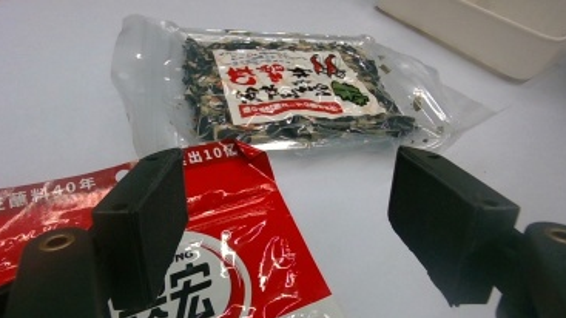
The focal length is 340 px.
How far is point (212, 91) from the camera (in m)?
0.25
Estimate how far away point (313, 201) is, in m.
0.21
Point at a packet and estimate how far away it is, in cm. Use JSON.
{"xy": [276, 90], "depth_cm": 25.8}
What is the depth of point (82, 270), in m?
0.06
